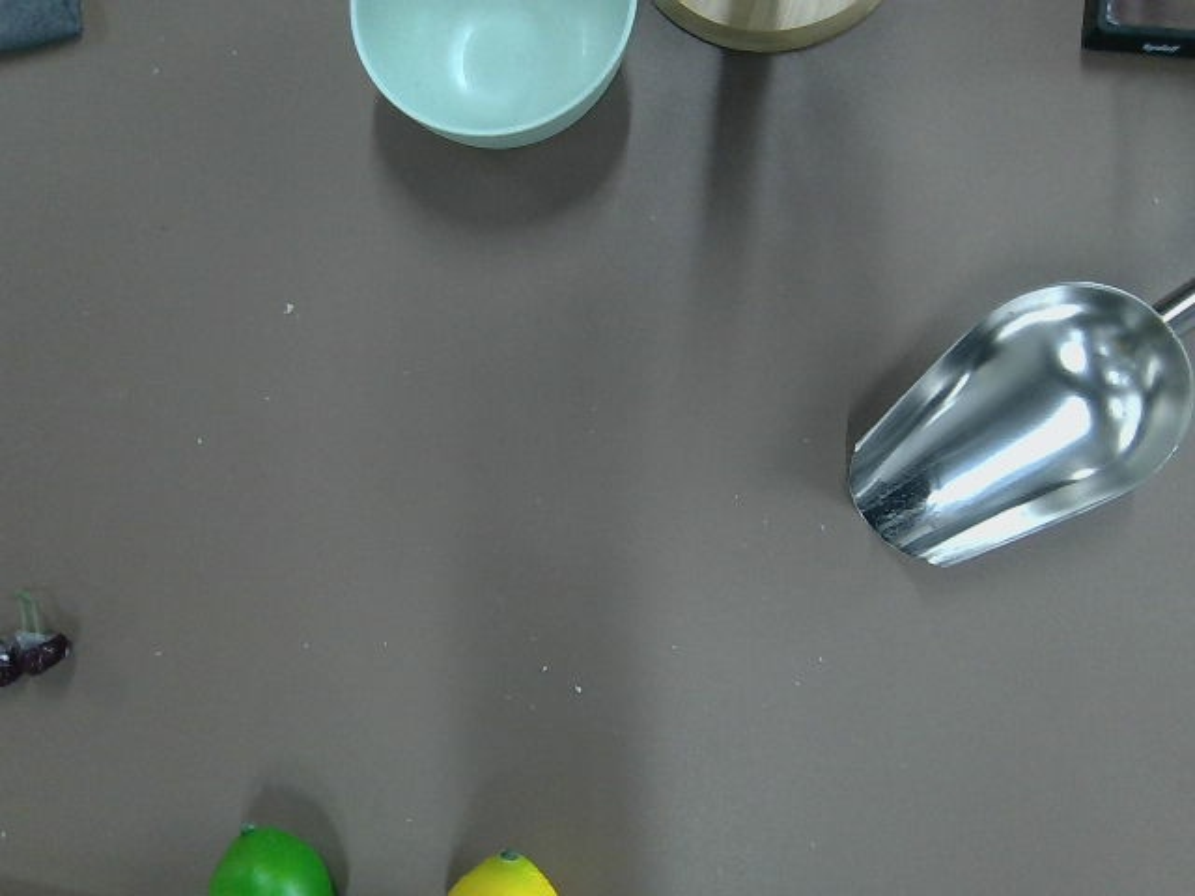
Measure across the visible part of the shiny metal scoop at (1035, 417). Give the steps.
Actual size: about 9.7 cm
Opposite edges: (990, 313), (1076, 512)
Size in pixels = sqrt((1076 - 990)^2 + (512 - 313)^2) = 217 px
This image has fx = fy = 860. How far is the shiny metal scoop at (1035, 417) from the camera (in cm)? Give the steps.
Distance = focal length * actual size / size in pixels = 860 * 9.7 / 217 = 38.4 cm
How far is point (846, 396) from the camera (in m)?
0.425
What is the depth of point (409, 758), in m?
0.432
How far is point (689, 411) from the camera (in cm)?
43.2
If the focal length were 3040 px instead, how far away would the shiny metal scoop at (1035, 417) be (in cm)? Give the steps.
Distance = focal length * actual size / size in pixels = 3040 * 9.7 / 217 = 135.9 cm
